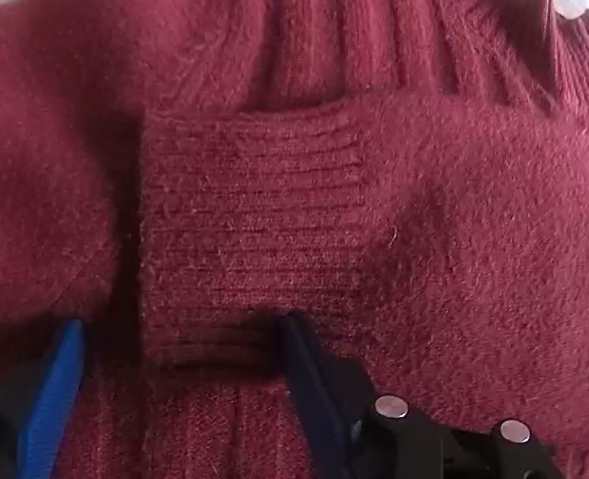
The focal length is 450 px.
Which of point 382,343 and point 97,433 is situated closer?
point 97,433

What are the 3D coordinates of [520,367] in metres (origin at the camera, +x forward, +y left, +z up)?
(0.129, -0.077, -0.042)

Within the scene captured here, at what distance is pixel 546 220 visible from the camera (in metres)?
0.14

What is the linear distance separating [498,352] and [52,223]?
0.458ft

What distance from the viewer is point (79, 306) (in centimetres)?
10.6

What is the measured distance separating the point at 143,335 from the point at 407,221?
8.1cm

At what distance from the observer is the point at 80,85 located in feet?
0.40

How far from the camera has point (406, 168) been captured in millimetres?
134

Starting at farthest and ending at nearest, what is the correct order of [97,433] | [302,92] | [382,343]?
[302,92], [382,343], [97,433]

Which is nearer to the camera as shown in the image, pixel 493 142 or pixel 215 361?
pixel 215 361

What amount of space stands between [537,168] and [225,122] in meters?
0.12

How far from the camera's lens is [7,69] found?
0.12 metres

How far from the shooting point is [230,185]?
0.12 m

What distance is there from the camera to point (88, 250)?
11.0 cm

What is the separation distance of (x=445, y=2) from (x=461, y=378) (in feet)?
0.52

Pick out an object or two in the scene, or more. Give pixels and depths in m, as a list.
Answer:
- maroon sweater (326, 223): 0.121 m

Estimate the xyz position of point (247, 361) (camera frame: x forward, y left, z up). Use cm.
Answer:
(11.2, 1.1, -3.2)

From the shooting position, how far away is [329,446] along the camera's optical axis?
8.1 cm
